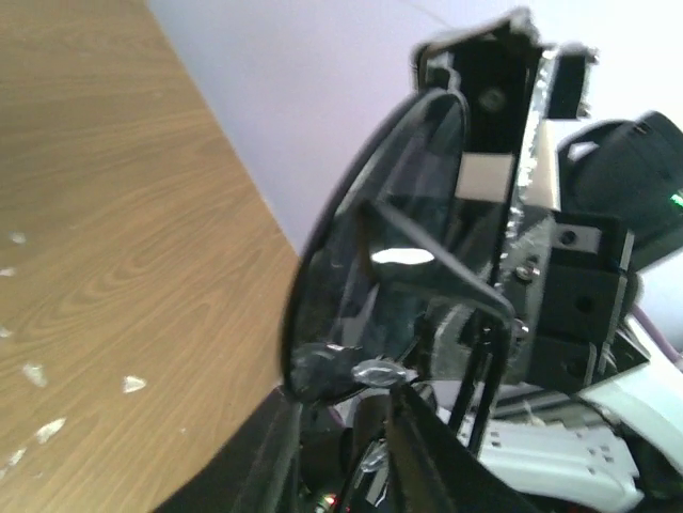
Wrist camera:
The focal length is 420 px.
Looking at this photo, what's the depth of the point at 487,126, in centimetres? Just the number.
15.4
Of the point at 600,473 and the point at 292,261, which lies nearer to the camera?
point at 600,473
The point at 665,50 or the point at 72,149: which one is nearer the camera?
point at 72,149
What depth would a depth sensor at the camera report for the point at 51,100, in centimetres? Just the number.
35.2
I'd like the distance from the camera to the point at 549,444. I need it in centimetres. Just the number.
38.7
